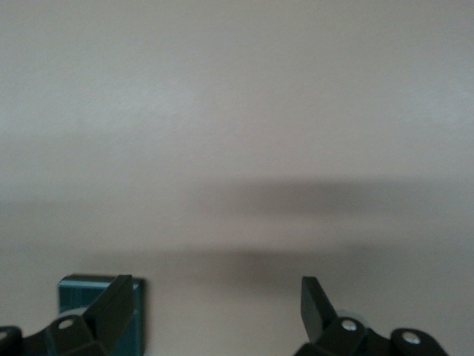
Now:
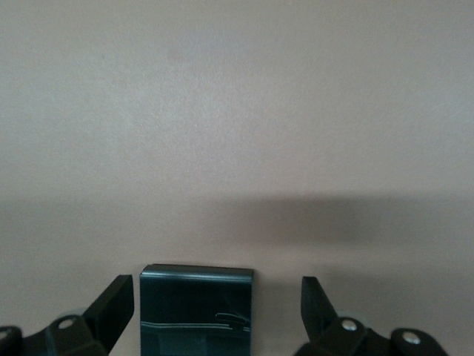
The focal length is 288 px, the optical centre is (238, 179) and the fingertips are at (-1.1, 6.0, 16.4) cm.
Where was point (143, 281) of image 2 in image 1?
[64, 289]
